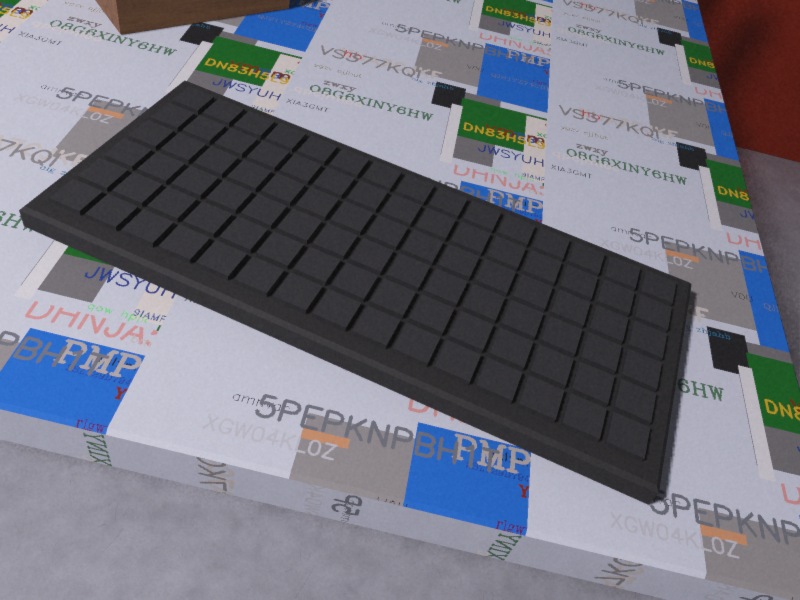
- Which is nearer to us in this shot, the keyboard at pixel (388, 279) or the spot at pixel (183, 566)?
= keyboard at pixel (388, 279)
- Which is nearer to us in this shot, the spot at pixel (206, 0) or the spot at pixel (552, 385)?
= spot at pixel (552, 385)
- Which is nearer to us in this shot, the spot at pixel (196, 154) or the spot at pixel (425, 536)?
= spot at pixel (425, 536)
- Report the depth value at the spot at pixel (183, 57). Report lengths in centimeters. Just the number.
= 44.0
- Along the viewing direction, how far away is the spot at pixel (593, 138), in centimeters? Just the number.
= 46.1
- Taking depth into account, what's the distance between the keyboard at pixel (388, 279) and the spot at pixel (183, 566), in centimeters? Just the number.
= 94.9
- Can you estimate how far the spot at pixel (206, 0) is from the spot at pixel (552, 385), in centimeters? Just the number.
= 34.0
